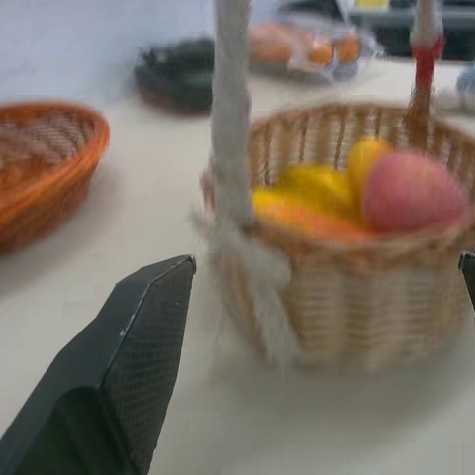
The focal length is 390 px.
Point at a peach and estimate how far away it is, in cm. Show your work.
Position in the image: (413, 193)
Edges: (362, 200), (458, 181)
Apparent size = √((458 − 362)² + (200 − 181)²) = 98 px
Real size ≈ 5.7 cm
Depth = focal length × real size / apparent size = 390 × 5.7 / 98 = 22.7 cm
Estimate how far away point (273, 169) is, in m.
0.323
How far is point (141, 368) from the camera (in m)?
0.066
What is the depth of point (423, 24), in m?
0.266
